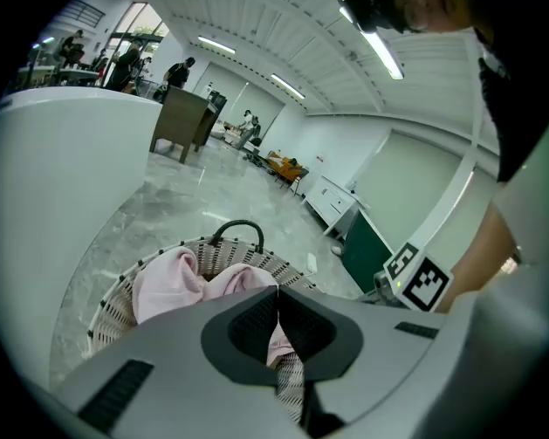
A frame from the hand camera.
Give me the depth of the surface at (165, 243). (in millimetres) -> 561 millimetres
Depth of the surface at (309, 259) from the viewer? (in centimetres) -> 123.2 centimetres
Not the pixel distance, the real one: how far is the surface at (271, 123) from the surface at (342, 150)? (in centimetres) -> 336.5 centimetres
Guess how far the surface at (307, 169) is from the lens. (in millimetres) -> 3304 millimetres
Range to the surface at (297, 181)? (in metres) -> 3.297 metres
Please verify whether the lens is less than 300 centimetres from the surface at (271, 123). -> nope
